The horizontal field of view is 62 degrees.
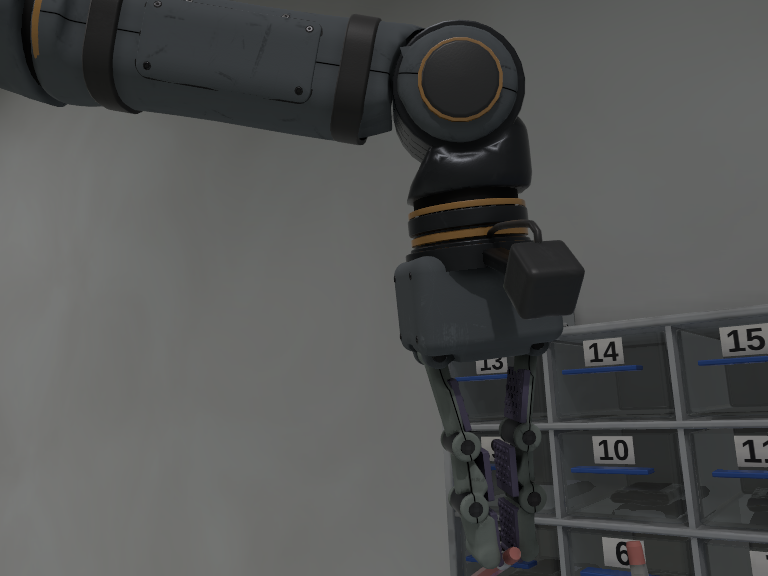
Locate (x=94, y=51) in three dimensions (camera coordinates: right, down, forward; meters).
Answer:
(-0.146, -0.119, 0.322)

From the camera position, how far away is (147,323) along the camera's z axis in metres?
1.210

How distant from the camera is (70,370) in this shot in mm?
1374

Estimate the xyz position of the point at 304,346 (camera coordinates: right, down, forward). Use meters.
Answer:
(-0.117, 0.086, 0.944)

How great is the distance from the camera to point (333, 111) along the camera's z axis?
1.057 feet

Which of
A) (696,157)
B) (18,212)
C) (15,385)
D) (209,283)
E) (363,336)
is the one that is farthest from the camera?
(18,212)

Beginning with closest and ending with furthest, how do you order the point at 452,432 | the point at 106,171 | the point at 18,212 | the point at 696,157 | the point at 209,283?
the point at 452,432
the point at 696,157
the point at 209,283
the point at 106,171
the point at 18,212

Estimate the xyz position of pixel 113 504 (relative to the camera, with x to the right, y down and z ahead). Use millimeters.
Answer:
(-512, 410, 1210)

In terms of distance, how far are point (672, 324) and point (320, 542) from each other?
60.6cm

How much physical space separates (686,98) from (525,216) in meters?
0.426

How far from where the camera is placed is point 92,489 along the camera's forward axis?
1263 mm

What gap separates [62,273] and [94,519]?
0.550 m

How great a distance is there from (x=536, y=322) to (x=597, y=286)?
0.391m

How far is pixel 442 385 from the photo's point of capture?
0.331m

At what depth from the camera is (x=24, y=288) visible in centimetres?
156.5

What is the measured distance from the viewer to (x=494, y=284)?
1.043ft

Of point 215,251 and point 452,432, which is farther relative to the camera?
point 215,251

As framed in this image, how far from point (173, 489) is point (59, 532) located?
16.26 inches

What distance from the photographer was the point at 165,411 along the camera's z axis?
1141mm

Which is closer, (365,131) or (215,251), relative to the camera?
(365,131)

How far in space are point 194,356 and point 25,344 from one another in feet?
2.207

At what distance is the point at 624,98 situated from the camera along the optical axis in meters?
0.687

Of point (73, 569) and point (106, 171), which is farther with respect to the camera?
point (106, 171)
